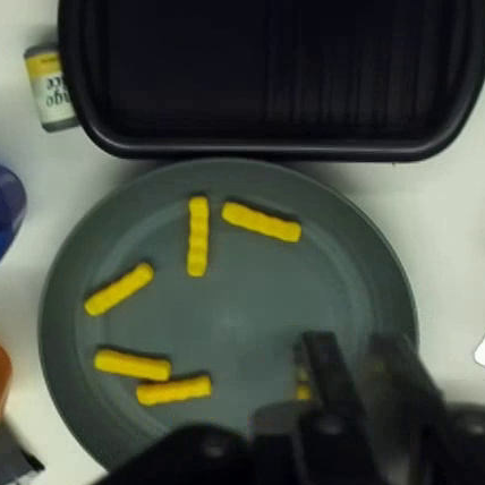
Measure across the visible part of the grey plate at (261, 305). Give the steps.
Actual span: about 24.4 cm
Opposite edges: (44, 378), (363, 213)
Apparent span = sqrt((363 - 44)^2 + (378 - 213)^2) = 359 px
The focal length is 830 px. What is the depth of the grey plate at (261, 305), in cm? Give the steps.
Depth = focal length * actual span / apparent span = 830 * 24.4 / 359 = 56.4 cm
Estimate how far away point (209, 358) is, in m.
0.59
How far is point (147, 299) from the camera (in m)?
0.58
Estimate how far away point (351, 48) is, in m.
0.52
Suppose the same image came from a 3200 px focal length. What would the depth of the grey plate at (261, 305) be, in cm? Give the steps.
Depth = focal length * actual span / apparent span = 3200 * 24.4 / 359 = 217.5 cm
